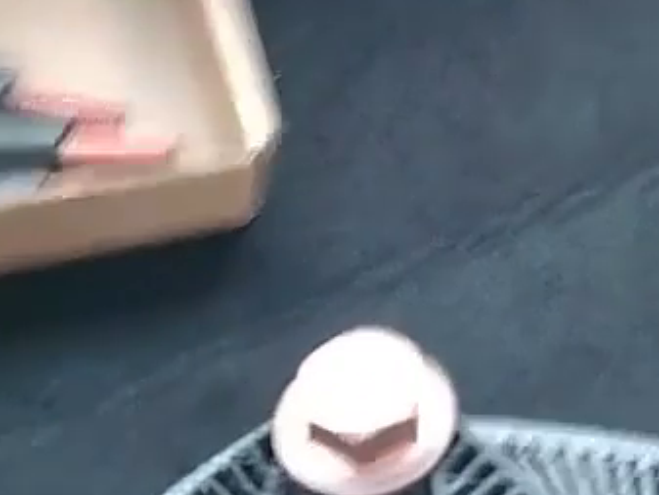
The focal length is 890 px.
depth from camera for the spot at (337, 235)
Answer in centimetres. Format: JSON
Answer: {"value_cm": 27.9}
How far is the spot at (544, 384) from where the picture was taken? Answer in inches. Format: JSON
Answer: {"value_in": 10.5}
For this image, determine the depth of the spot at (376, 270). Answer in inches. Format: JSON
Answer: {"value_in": 10.9}
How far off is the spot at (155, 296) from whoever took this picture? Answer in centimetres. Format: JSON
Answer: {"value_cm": 26.1}
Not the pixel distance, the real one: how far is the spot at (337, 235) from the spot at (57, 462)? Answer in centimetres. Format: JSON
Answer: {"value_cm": 10.3}
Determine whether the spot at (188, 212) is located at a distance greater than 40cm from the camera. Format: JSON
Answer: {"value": false}
